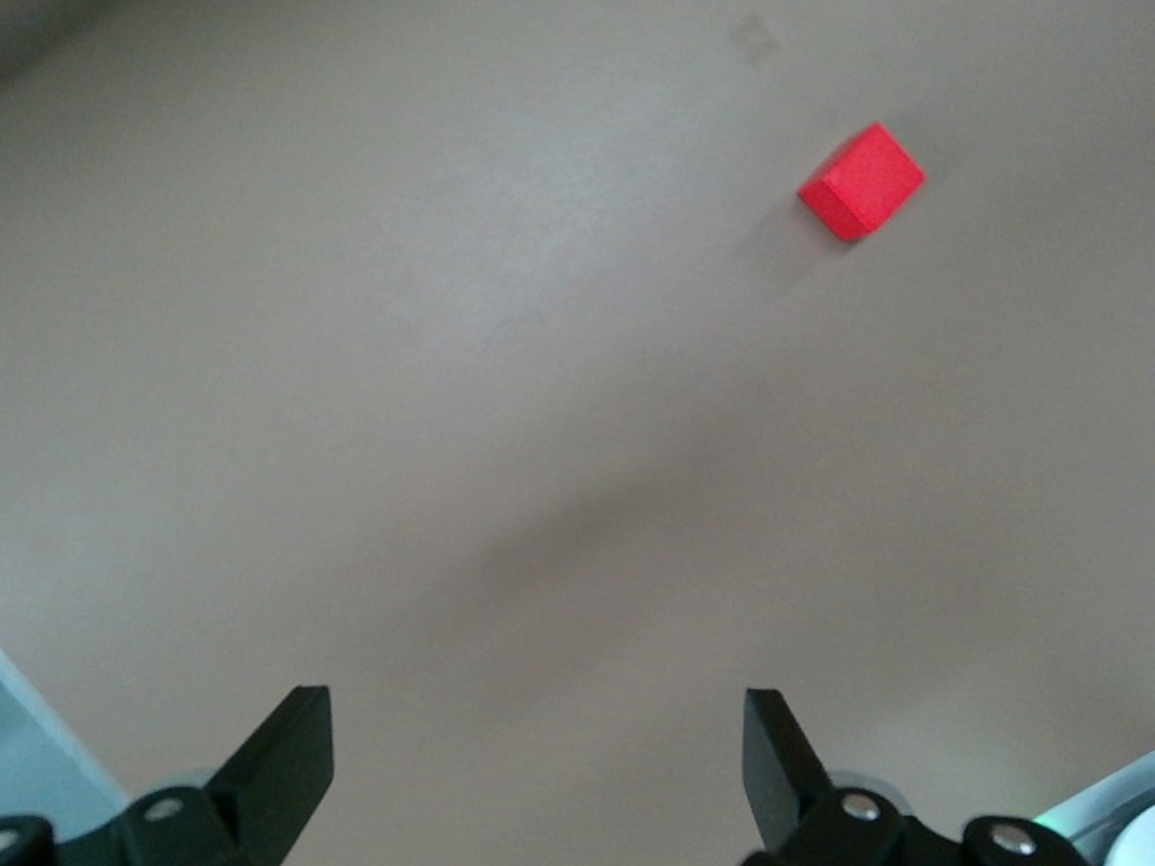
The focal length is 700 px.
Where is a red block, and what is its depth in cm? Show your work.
Location: (872, 175)
Edge pixels: (833, 155), (892, 213)
Size in the image = √((892 − 833)² + (213 − 155)²) = 83 px
Physical size ≈ 5.2 cm
Distance = focal length × physical size ÷ size in the image = 700 × 5.2 ÷ 83 = 43.9 cm
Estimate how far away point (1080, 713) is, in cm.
55.2
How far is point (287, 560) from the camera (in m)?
0.489
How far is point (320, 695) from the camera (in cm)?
14.5
